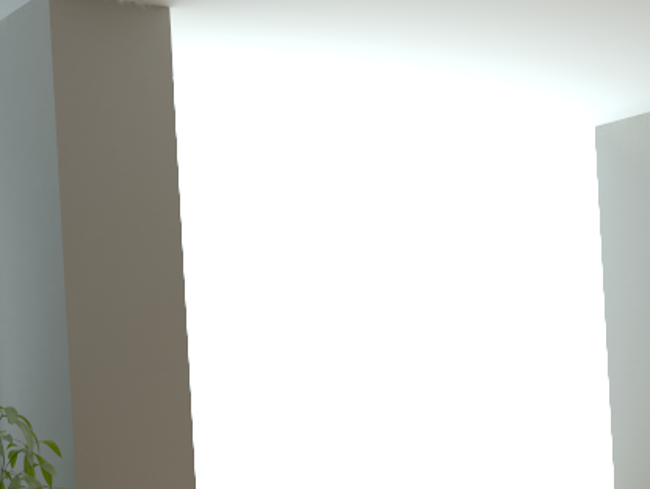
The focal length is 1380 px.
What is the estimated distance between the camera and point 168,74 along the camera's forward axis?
6.51 meters

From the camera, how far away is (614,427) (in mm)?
9495

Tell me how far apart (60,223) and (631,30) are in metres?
3.20

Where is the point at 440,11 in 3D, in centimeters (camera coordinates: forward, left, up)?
(686, -56, 111)

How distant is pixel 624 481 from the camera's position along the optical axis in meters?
9.40

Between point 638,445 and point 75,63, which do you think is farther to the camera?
point 638,445

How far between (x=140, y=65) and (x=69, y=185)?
69 cm

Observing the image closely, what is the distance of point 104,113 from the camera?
628 cm

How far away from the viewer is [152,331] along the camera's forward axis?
6.27 metres

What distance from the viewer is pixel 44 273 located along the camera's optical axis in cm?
621

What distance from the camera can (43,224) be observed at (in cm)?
623

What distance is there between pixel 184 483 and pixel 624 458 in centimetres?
419

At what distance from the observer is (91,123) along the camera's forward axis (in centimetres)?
624

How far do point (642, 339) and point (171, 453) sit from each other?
4228mm

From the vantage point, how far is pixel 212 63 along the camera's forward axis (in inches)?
298

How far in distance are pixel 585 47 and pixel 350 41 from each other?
1334 millimetres

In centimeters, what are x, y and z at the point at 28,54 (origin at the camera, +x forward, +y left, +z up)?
(637, 132, 84)

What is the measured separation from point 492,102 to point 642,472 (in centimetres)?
270

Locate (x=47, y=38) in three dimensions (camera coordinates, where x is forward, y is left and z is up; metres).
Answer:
(6.21, 1.21, 0.88)
